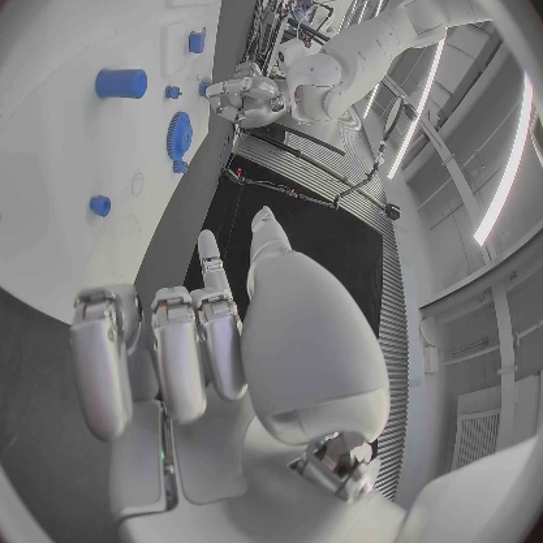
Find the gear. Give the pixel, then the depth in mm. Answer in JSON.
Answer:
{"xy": [181, 133], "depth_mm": 209}

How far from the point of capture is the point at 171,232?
0.351m

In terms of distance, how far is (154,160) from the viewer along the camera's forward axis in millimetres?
185

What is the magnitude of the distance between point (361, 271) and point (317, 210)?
41.1 centimetres

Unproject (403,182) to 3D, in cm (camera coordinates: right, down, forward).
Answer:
(194.2, -101.9, 204.9)

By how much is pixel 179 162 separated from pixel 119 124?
150mm

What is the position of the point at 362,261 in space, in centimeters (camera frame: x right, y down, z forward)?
(58.4, -5.1, 104.4)

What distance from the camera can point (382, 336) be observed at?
99.1cm

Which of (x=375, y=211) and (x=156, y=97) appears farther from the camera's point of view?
(x=375, y=211)

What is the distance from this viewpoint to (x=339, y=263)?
98.4 centimetres

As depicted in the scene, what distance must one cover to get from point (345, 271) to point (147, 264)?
97.3 centimetres

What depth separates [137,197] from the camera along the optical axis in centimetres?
17.3

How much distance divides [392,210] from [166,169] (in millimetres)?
1204

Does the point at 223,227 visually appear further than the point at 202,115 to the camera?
Yes

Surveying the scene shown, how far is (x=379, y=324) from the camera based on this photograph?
98.5 cm

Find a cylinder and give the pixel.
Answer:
[120, 83]

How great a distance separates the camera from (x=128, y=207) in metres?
0.160

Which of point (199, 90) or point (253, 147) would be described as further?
point (253, 147)

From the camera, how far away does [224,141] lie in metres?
0.613
